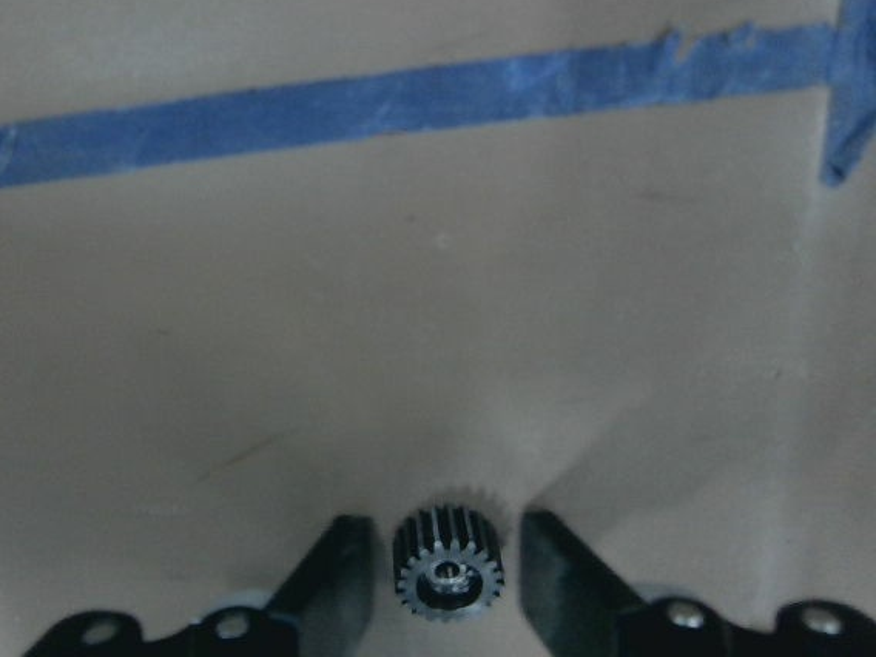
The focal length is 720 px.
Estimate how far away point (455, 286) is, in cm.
12.7
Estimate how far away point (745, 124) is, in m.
0.118
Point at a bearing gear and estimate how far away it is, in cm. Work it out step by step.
Position in the image: (446, 548)
Opposite edges: (438, 506), (454, 619)
Size in pixels = √((454 − 438)² + (619 − 506)²) = 114 px
True size ≈ 2.2 cm
Depth = focal length × true size / size in pixels = 720 × 2.2 / 114 = 13.9 cm
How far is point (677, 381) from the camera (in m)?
0.137
